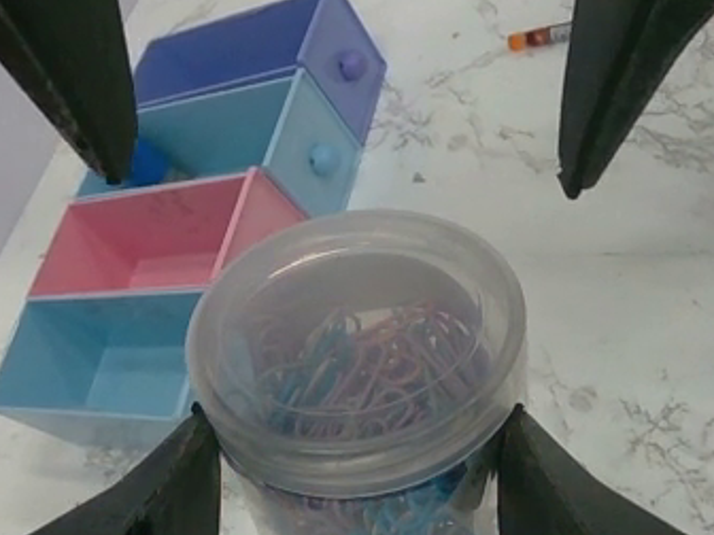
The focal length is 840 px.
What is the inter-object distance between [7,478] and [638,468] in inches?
16.44

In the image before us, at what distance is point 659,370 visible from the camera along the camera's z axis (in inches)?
14.60

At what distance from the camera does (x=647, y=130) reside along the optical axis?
0.447 metres

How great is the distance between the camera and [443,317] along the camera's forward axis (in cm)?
15.1

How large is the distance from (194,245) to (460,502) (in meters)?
0.447

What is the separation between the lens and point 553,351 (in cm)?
40.3

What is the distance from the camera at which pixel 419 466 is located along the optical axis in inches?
5.00

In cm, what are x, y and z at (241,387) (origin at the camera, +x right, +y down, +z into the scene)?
(-2.0, 2.1, 14.2)

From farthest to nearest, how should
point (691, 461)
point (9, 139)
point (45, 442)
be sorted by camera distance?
point (9, 139) → point (45, 442) → point (691, 461)

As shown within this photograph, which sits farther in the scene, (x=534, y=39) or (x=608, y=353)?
(x=534, y=39)

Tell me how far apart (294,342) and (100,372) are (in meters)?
0.436

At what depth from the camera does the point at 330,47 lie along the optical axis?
530mm

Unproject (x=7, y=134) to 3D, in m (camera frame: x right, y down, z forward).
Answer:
(-0.301, -0.113, 0.731)

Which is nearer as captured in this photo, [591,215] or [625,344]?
[625,344]

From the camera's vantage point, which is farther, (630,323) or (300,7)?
(300,7)

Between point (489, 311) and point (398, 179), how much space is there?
38.5 cm

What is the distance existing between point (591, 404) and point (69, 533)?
1.053 ft

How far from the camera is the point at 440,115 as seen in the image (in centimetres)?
53.4

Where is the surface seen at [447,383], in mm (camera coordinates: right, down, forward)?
(15, 19, 136)

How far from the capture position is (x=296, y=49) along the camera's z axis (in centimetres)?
59.1

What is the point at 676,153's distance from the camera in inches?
16.91

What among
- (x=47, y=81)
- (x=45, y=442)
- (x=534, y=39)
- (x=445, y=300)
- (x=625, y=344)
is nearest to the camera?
(x=47, y=81)
